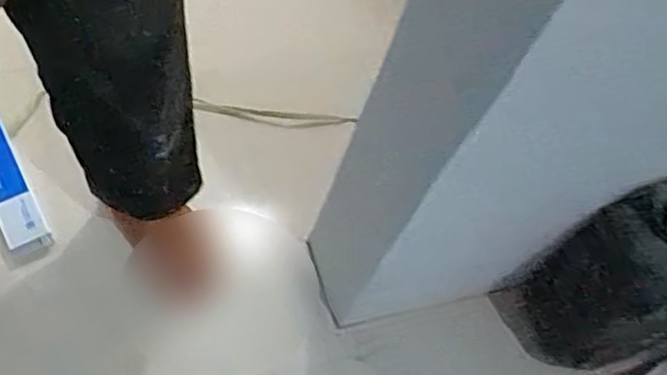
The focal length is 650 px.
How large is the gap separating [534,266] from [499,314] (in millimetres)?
99

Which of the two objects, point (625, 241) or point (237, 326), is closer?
point (625, 241)

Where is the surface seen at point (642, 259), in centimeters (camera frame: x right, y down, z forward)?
(33.8, 8.0, 77.4)

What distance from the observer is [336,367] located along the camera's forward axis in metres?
0.902

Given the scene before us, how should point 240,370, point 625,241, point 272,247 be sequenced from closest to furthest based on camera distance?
point 625,241 → point 240,370 → point 272,247

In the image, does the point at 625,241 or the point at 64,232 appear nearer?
the point at 625,241

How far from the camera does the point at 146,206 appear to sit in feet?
2.568

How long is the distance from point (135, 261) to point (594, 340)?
615 millimetres

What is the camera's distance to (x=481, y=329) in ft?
3.056

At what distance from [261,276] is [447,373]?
28.9 centimetres

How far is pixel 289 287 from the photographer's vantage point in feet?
3.168

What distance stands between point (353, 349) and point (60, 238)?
0.444m

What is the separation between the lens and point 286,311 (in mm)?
941

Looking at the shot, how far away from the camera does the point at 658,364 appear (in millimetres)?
940

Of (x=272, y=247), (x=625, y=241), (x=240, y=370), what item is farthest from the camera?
(x=272, y=247)

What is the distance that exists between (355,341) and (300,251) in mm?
173

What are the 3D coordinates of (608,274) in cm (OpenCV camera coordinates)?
(31.6, 10.1, 80.8)

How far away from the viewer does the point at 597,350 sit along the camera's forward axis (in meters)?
0.863

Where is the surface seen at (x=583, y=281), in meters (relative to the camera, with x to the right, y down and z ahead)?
(0.300, 0.115, 0.839)

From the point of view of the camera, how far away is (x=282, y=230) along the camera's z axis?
1.035 m

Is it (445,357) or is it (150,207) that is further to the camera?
(445,357)

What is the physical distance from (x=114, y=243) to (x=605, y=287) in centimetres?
64.2

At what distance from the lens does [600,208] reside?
78.8 centimetres
